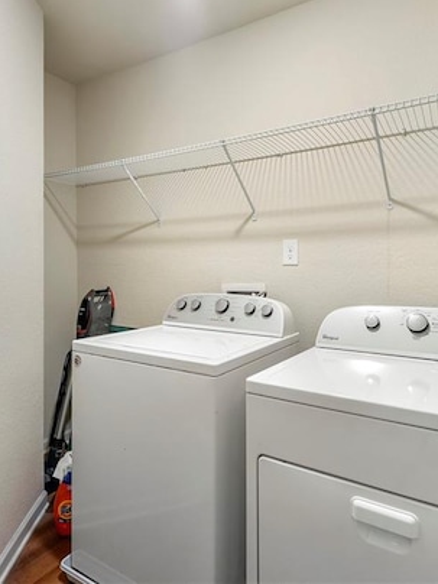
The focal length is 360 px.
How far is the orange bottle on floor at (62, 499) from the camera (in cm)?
167.8
